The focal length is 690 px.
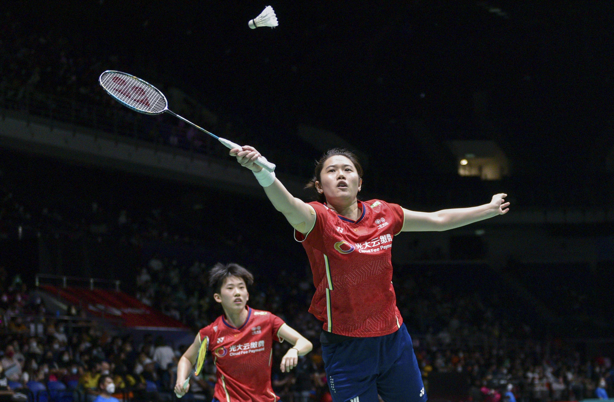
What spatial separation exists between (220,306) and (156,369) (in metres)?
6.17

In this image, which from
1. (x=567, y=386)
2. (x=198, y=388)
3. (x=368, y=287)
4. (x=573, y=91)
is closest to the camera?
(x=368, y=287)

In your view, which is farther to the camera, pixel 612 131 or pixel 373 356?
pixel 612 131

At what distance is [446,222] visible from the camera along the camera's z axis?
13.5 feet

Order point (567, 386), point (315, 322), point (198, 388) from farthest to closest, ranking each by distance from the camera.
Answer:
point (315, 322) > point (567, 386) > point (198, 388)

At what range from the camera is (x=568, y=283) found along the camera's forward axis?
2758 cm

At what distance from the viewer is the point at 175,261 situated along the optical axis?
74.2 feet

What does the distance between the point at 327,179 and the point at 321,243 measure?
1.32ft

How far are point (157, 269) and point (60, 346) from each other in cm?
801

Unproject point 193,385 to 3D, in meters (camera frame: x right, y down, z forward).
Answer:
(-2.00, 3.25, 12.10)

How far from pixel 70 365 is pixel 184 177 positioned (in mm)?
12004

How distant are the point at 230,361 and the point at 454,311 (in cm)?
2096

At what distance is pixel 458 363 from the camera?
18.9m

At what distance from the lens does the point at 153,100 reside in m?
4.95

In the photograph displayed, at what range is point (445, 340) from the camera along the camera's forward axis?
21.9 m

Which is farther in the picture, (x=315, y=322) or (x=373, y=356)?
(x=315, y=322)

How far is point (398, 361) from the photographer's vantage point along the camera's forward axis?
12.4 ft

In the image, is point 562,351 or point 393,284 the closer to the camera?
point 562,351

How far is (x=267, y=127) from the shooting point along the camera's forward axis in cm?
2792

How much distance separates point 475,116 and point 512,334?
8.78 meters

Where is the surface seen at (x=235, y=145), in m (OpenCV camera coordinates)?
(-0.35, -0.27, 3.37)

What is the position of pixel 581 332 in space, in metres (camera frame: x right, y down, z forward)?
(10.39, 5.00, 26.06)

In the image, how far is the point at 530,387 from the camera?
648 inches
